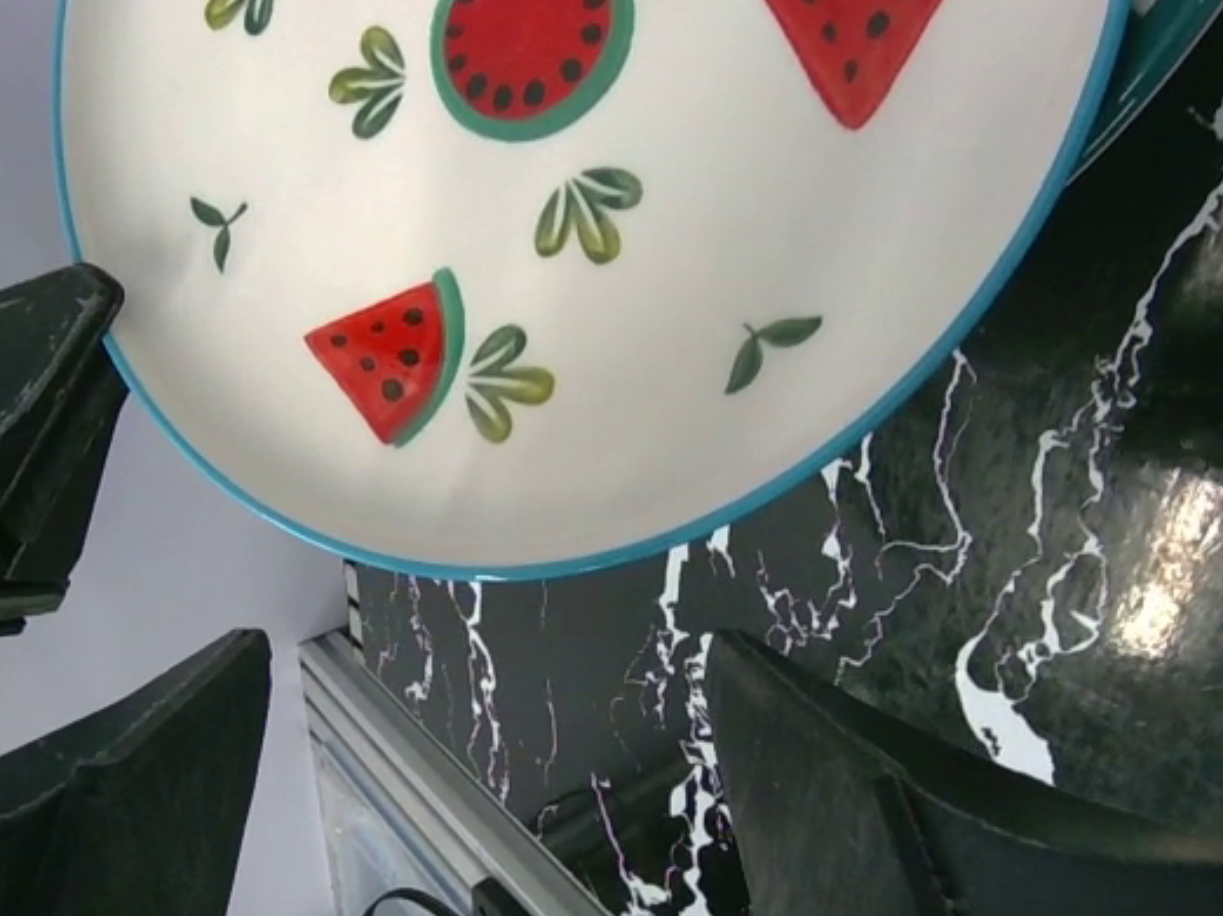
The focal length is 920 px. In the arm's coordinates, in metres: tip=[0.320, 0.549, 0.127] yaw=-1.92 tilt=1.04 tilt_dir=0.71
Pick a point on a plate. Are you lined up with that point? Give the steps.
Plate: pixel (522, 264)
Where the gripper would land if it went straight down: (906, 498)
Error right in the image ≈ -0.043 m
Error up in the image ≈ 0.053 m
Image right, in the arm's axes = (cos(yaw), sin(yaw)) = (cos(-1.92), sin(-1.92)) = (-0.342, -0.940)
Image up, in the arm's axes = (-sin(yaw), cos(yaw)) = (0.940, -0.342)
Move = error right × image right + error up × image up = -0.043 × (-0.342, -0.940) + 0.053 × (0.940, -0.342) = (0.065, 0.022) m
New position = tip + move = (0.320, 0.549) + (0.065, 0.022) = (0.385, 0.571) m
Distance to move = √(0.065² + 0.022²) = 0.069 m
Lined up (within 0.02 m)? 0.069 ≥ 0.02, so no
